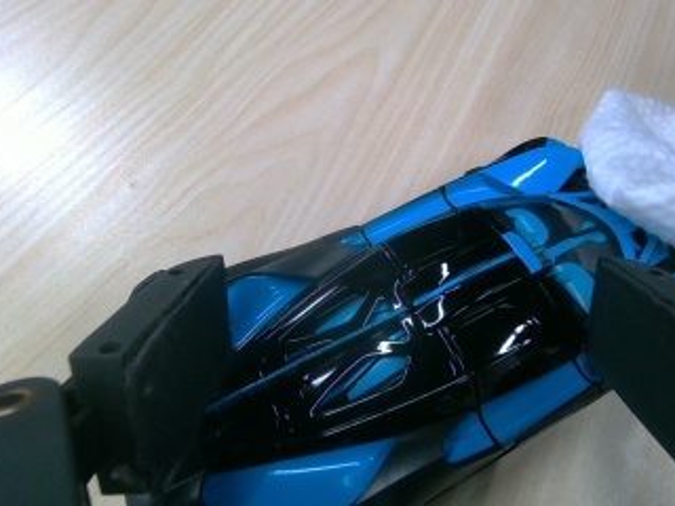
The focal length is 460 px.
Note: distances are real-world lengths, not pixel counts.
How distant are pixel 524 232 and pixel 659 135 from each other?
4.1cm

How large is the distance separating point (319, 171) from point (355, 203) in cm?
1.9

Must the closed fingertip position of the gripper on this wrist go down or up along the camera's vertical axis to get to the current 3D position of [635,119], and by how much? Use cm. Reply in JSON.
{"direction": "up", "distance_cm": 4.1}

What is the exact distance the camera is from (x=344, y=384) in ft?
0.301

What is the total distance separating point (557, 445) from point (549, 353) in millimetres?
31

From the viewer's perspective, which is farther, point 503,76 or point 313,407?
point 503,76

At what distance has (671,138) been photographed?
0.104 metres

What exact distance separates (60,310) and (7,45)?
14.8 cm

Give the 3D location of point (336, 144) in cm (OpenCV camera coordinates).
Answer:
(0.0, -4.0, 16.8)

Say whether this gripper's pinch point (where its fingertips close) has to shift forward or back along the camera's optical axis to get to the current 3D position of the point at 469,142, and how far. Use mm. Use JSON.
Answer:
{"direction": "forward", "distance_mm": 52}

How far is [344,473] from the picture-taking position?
0.285ft

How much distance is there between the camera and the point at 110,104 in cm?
18.8

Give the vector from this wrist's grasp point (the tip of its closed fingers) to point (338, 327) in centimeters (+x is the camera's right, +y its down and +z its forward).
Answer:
(-1.6, 0.8, -1.5)

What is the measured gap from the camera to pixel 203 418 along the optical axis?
0.080m

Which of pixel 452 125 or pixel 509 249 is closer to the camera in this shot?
pixel 509 249

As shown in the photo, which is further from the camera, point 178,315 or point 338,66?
point 338,66

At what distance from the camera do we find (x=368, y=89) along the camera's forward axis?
18.4 centimetres

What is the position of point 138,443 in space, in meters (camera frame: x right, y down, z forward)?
(-0.026, 0.025, 0.062)

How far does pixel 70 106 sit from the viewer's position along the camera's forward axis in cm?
18.8

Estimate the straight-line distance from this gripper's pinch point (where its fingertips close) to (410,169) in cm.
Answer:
6.1

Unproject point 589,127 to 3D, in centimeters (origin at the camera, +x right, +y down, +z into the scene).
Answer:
(6.6, -3.3, 11.5)

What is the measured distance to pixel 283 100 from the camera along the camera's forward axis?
183 mm

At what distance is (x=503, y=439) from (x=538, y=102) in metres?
0.135

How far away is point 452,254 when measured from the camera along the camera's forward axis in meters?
0.101

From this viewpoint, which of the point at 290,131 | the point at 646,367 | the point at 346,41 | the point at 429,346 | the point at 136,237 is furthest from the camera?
the point at 346,41

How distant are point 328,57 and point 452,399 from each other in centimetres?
15.7

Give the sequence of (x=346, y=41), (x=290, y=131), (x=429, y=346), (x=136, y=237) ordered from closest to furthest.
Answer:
(x=429, y=346) < (x=136, y=237) < (x=290, y=131) < (x=346, y=41)
